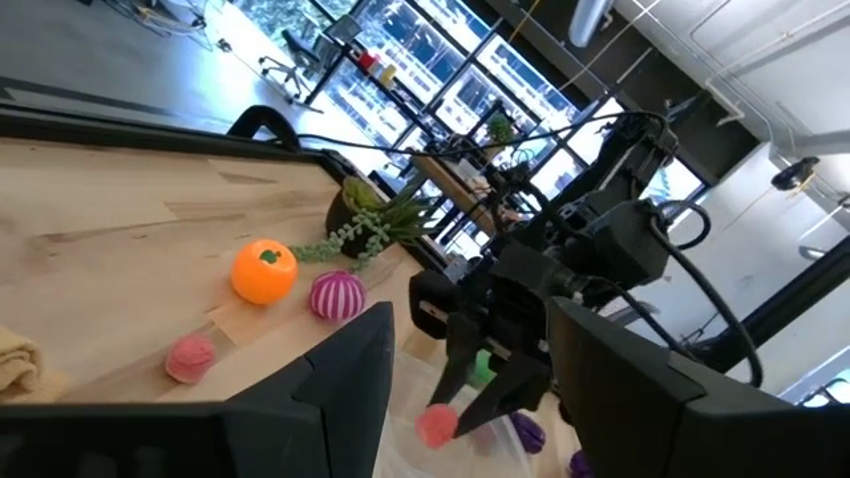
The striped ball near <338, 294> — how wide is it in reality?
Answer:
About 5 cm, judging by the image.
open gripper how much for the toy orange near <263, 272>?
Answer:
5 cm
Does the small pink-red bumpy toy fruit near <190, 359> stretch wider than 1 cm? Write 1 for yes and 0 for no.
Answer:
1
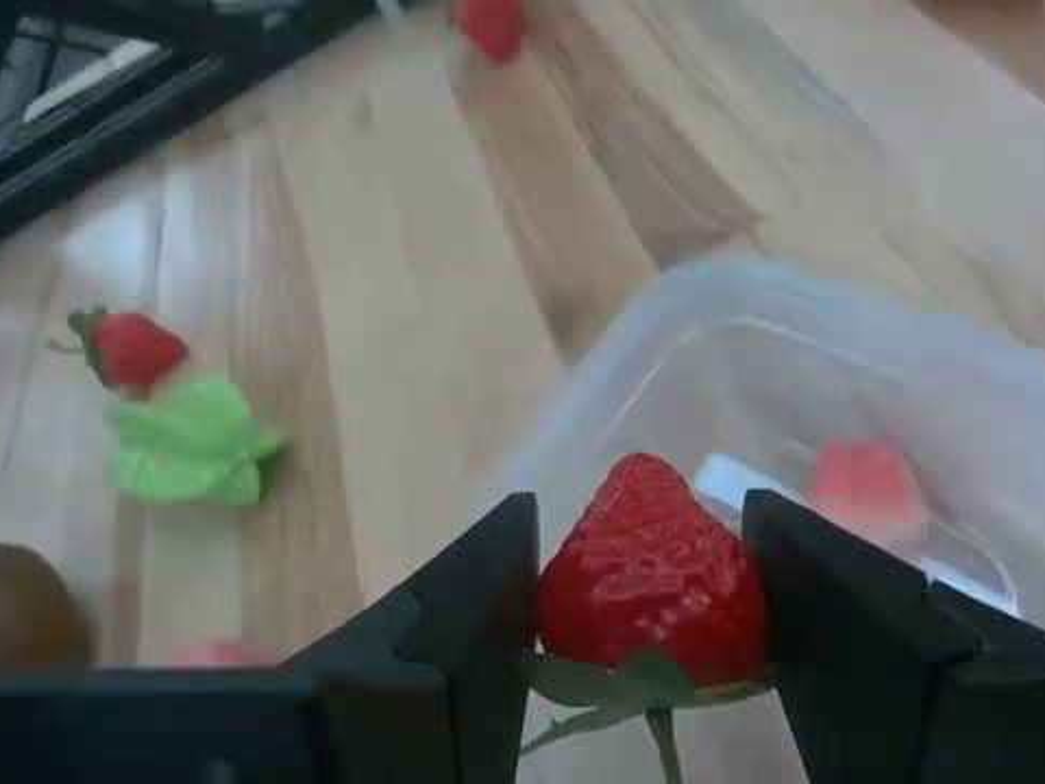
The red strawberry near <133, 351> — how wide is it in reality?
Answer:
About 3 cm, judging by the image.
